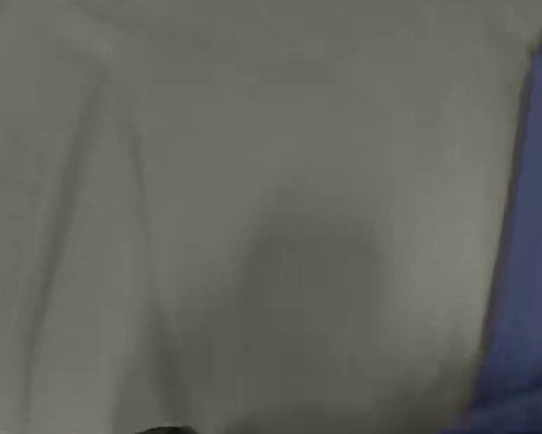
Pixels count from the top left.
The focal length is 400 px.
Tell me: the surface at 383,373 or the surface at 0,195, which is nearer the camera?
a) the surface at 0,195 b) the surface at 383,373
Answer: b
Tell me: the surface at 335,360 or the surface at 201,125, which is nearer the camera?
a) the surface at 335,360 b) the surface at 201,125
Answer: a
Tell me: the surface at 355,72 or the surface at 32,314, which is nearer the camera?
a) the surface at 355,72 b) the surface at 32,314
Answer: b
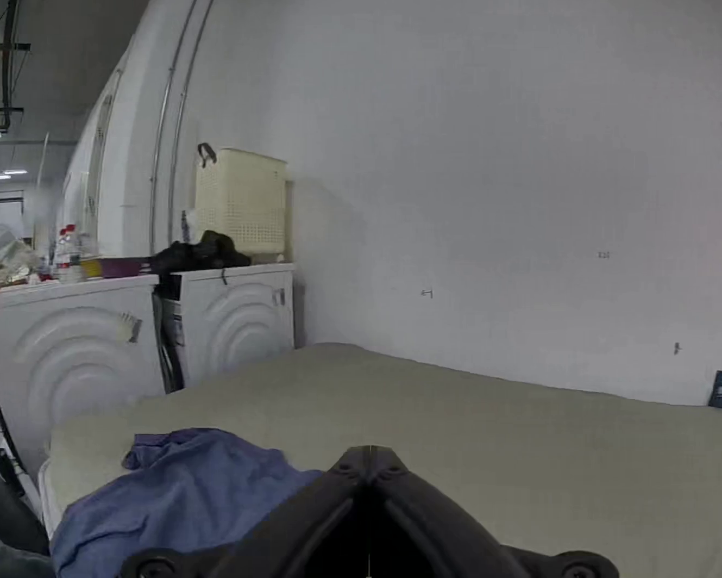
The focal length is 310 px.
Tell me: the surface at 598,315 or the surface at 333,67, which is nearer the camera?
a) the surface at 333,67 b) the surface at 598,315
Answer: b
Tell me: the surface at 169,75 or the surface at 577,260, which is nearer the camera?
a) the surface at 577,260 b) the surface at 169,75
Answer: a
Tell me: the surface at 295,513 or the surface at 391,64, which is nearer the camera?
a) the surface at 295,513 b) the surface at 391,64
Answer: a
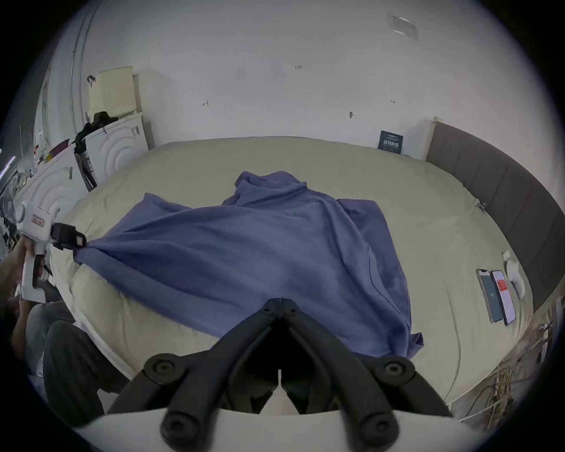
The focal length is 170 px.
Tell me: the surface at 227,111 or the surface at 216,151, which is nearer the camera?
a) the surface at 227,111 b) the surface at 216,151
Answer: b
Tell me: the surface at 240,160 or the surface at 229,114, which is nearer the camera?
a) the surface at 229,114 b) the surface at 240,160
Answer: b
